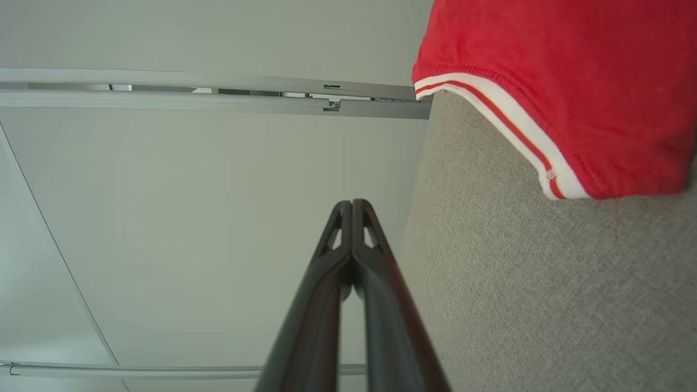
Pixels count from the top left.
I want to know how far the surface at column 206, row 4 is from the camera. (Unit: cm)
Approx. 53.0 centimeters
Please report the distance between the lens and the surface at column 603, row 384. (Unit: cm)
Approx. 13.0 centimeters
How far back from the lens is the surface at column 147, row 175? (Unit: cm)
Approx. 68.1 centimeters
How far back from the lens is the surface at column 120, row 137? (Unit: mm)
Approx. 635 millimeters
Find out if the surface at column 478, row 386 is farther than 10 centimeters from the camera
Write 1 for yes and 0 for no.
1
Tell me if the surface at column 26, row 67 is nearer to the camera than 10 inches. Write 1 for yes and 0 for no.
0
